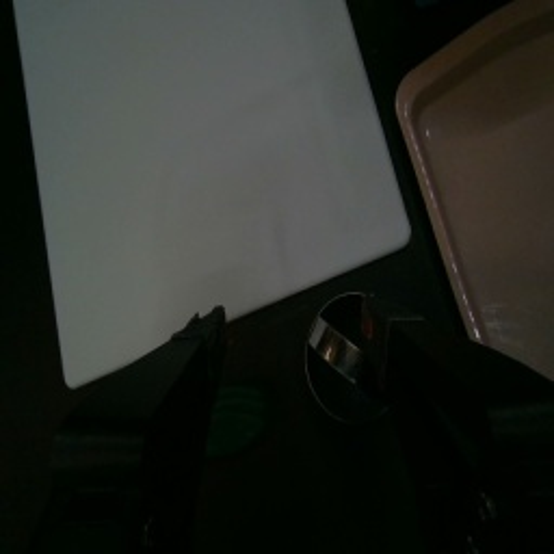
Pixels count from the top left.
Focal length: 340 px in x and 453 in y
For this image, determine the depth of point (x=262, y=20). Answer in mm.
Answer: 263 mm.
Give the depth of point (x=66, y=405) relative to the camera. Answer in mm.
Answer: 273 mm.
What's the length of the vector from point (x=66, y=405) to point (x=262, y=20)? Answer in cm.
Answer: 27.9 cm.
